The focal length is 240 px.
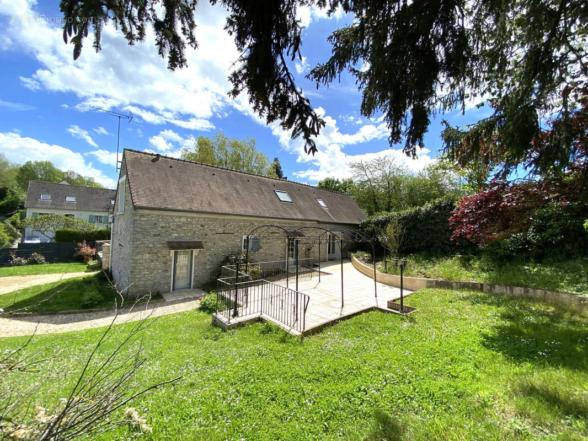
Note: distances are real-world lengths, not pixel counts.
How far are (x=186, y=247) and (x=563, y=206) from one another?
14472 mm

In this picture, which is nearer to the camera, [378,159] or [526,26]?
[526,26]

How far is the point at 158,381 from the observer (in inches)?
157

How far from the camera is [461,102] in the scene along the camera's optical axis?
407cm

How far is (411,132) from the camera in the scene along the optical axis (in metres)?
3.58

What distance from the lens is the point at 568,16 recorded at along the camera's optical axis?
161 inches

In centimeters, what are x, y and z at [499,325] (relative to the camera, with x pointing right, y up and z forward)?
(477, -244, 554)

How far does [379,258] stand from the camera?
16859 mm

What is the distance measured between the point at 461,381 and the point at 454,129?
495 centimetres

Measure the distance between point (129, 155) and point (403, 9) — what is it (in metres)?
13.9

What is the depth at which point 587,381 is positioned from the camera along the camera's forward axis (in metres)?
3.08

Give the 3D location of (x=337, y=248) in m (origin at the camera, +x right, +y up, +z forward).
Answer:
(3.79, -2.41, 20.64)

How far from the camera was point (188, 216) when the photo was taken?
12.0 meters

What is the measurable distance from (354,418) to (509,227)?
759 cm

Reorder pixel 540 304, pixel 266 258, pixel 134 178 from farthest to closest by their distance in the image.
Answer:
pixel 266 258 → pixel 134 178 → pixel 540 304

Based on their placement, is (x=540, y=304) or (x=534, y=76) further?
(x=540, y=304)

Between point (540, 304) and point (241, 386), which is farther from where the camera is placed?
point (540, 304)

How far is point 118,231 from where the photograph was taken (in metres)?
13.7

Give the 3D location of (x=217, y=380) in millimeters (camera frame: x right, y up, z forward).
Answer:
(-1275, -2674, 3982)

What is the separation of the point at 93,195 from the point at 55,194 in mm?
3742

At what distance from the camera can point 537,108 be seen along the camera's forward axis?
4098 millimetres

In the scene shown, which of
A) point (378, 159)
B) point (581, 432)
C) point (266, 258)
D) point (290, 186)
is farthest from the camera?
point (378, 159)

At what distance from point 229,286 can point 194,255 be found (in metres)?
5.11
